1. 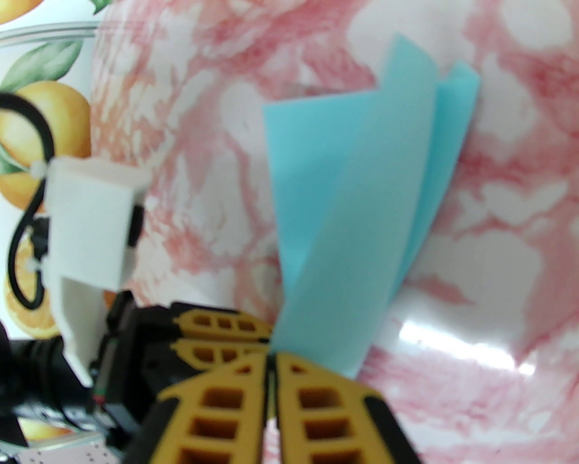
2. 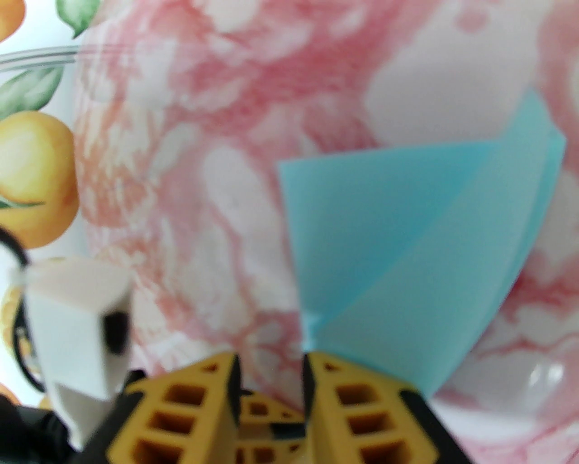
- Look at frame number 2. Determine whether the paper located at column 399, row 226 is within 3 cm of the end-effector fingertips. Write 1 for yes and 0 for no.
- 0
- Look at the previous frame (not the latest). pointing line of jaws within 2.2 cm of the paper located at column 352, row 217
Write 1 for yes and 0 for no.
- 0
